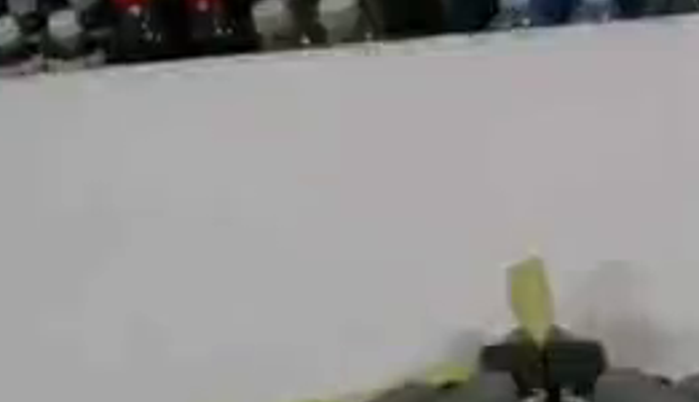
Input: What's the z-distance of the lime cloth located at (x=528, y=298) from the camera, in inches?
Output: Around 9.7 in
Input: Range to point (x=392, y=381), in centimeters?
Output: Around 23.4 cm
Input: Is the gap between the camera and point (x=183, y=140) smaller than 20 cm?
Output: No
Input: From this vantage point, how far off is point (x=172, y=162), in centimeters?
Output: Around 33.7 cm
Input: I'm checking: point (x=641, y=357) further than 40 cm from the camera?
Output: No
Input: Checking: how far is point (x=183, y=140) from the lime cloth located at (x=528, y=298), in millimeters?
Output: Around 157 mm
